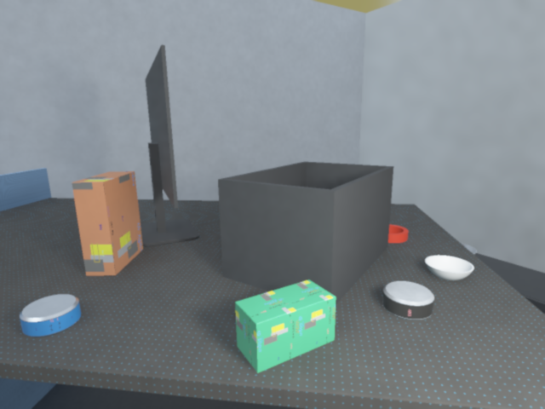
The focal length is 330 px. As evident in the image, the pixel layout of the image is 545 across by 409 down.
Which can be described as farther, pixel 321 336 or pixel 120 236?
pixel 120 236

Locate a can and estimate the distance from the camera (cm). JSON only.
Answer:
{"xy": [50, 315], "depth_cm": 53.8}

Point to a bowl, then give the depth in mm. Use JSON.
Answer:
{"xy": [450, 267], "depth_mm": 758}

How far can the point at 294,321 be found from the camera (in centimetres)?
47.1

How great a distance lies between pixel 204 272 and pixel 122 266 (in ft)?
0.662

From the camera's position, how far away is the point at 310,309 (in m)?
0.483

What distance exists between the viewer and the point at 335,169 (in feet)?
3.086

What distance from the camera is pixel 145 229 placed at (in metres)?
1.061

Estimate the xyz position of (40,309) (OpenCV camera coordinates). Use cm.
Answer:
(-38.6, 17.5, 55.6)

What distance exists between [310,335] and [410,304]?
7.52 inches

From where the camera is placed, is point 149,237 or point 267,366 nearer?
point 267,366

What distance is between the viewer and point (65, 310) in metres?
0.555

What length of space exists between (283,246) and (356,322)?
0.185 m

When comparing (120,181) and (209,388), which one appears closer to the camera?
(209,388)

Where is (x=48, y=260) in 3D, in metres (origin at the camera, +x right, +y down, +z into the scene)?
(-0.570, 0.142, 0.853)

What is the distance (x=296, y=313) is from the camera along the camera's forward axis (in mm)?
470

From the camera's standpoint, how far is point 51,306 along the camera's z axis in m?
0.566

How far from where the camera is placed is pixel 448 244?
3.042 feet

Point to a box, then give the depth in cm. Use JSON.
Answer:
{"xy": [108, 221], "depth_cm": 73.1}

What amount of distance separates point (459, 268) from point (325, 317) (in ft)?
1.362
